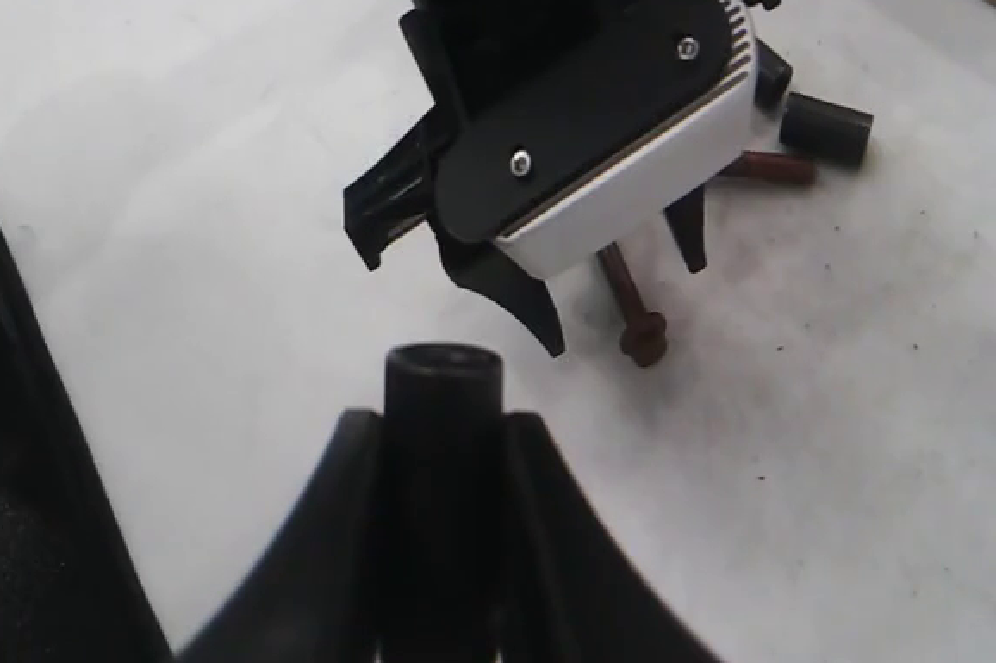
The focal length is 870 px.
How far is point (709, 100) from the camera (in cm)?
17.9
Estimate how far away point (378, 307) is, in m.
0.385
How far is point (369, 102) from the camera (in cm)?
43.8
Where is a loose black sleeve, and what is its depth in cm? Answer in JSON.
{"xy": [824, 121], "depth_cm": 35.2}
